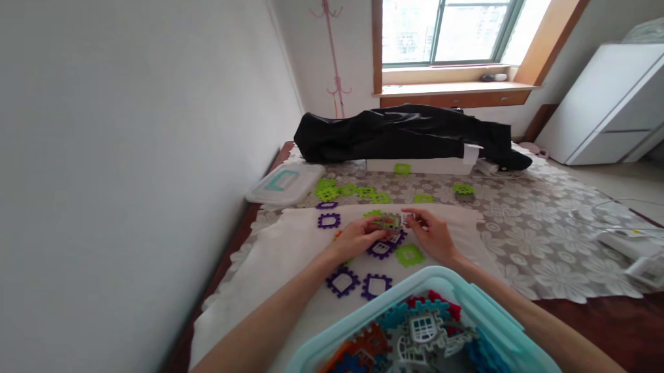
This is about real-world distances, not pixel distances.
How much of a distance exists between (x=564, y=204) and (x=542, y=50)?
2.18 m

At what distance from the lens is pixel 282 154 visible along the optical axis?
36.22 inches

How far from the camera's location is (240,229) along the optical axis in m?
0.59

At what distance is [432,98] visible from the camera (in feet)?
5.70

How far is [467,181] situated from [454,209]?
17.0 cm

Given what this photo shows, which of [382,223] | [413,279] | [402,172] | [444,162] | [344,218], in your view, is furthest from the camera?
[402,172]

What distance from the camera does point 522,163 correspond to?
1.896ft

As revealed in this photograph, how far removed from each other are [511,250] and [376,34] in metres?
1.80

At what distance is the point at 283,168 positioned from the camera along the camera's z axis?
0.79 metres

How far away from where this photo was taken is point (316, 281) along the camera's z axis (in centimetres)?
37.9

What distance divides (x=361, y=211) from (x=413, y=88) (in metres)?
1.94

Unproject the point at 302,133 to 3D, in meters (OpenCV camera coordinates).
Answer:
(-0.101, -0.243, 0.729)

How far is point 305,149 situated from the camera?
2.415 ft

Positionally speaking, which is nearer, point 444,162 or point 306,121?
point 444,162

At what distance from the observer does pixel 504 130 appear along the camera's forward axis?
522mm

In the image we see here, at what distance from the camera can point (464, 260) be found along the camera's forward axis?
1.181 ft

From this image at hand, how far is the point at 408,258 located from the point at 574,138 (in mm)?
2527

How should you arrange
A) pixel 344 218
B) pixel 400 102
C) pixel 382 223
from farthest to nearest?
pixel 400 102, pixel 344 218, pixel 382 223

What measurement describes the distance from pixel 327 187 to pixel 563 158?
2.67m

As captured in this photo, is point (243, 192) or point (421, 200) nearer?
point (421, 200)

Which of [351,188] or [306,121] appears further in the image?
[306,121]

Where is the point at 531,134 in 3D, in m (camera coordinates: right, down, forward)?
(2.498, -0.860, 2.140)

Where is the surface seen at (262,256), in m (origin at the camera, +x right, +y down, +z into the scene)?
(-0.138, 0.191, 0.482)
